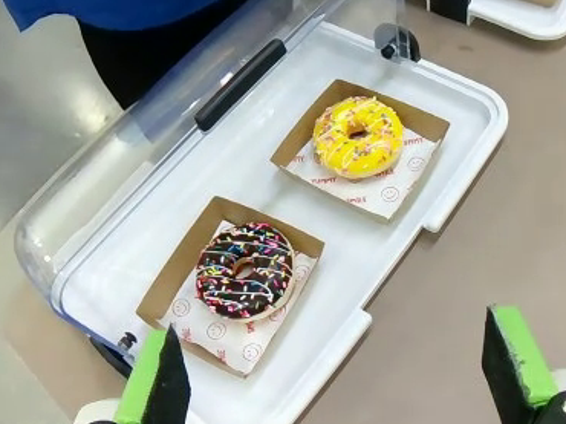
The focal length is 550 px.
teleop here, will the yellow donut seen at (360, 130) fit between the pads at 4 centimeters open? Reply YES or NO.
NO
